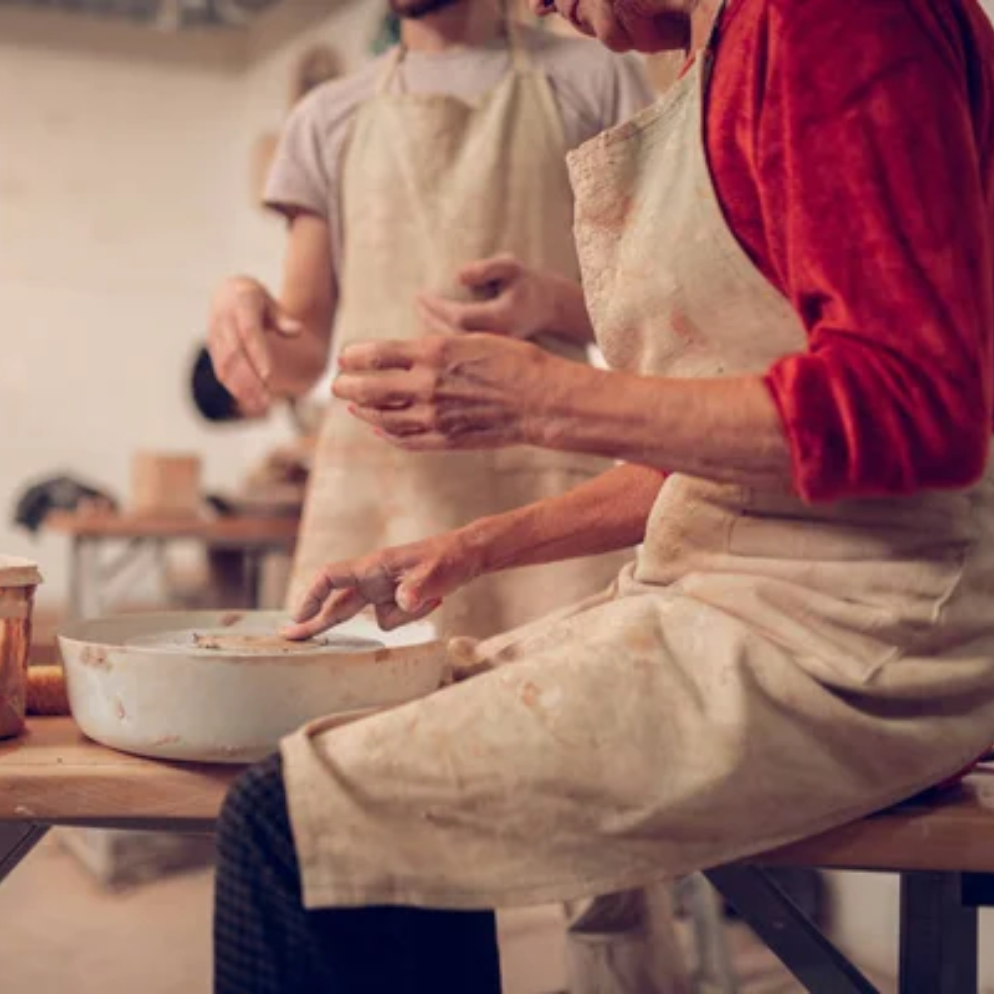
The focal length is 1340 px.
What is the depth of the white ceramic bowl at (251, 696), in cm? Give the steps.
Edges: (64, 682), (442, 682)
Real size ≈ 29.9 cm
Size in the image = 442 − 64 = 378 px
Distance = focal length × real size ÷ size in the image = 1340 × 29.9 ÷ 378 = 106.0 cm
